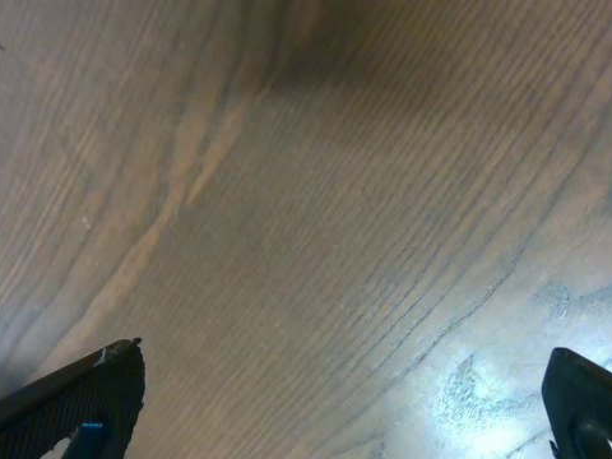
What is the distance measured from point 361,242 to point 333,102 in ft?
0.257

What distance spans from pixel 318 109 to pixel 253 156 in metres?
0.047

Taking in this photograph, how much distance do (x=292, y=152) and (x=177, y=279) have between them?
11.4 cm

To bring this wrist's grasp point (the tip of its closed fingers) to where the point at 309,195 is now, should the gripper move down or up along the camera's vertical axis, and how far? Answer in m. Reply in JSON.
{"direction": "up", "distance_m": 0.054}

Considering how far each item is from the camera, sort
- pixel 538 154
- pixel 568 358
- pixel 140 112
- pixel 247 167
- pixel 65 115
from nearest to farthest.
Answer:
pixel 568 358, pixel 538 154, pixel 247 167, pixel 140 112, pixel 65 115

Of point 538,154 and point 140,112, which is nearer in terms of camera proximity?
point 538,154

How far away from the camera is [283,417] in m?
0.261

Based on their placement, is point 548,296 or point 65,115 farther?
point 65,115

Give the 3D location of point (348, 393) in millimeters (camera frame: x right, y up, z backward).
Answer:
(26, -97, -244)

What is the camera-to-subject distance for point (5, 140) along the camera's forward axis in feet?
1.011

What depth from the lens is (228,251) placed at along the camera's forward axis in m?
0.259

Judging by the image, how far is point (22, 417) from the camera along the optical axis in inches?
2.70

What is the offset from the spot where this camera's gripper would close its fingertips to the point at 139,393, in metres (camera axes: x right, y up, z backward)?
(-0.047, -0.005, -0.007)

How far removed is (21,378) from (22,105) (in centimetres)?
20.5

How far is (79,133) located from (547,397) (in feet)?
0.986

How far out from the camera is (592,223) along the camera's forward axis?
0.188 m

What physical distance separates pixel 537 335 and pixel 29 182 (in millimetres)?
341

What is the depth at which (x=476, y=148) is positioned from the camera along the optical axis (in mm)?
202

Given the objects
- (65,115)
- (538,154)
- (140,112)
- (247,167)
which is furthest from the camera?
(65,115)

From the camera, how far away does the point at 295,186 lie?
238 mm

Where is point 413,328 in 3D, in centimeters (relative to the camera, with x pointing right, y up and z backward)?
(6.0, -5.5, -22.5)

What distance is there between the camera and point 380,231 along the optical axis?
8.84 inches

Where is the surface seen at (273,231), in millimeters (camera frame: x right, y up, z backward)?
(-18, -1, -246)

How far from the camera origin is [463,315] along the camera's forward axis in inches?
8.48

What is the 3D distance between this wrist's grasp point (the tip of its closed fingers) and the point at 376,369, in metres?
0.153

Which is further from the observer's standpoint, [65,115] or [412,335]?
[65,115]

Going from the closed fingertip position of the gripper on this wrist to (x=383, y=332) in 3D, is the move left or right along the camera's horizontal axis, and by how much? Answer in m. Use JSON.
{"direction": "right", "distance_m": 0.037}
